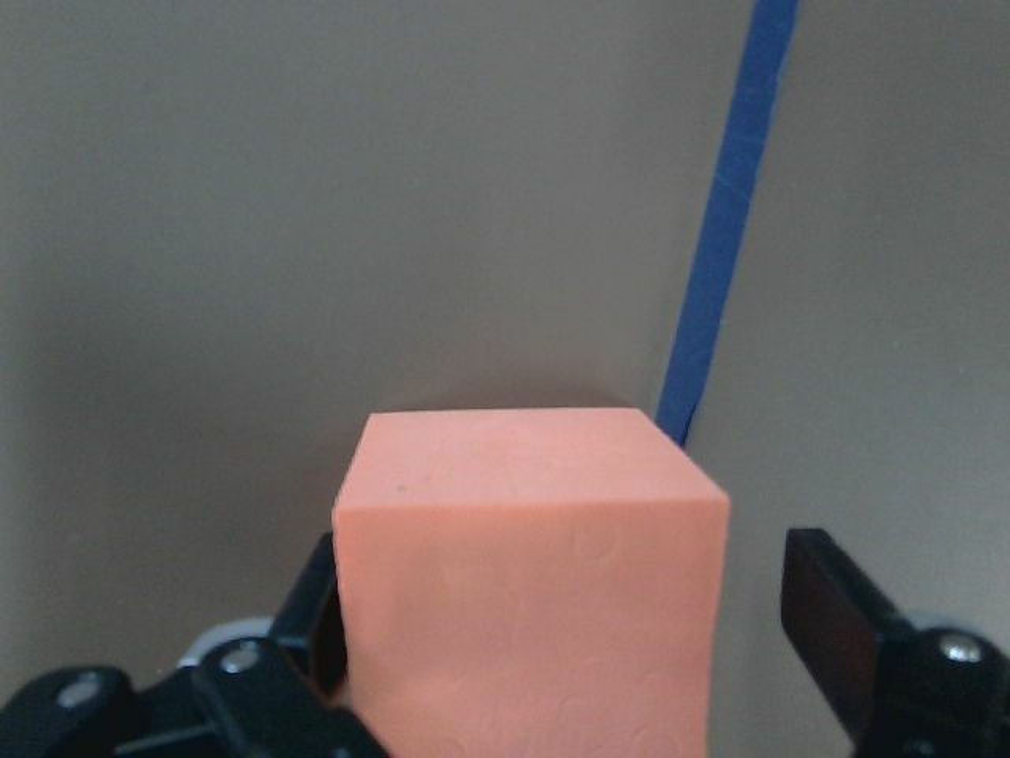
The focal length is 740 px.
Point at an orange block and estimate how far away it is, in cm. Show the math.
Position in the image: (531, 553)
Edges: (340, 583), (720, 583)
Span in the image = 720 - 340 = 380 px
True span ≈ 6.0 cm
Distance = focal length × true span / span in the image = 740 × 6.0 / 380 = 11.7 cm
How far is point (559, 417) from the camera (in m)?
0.16
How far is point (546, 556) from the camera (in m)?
0.12
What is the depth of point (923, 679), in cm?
9.6
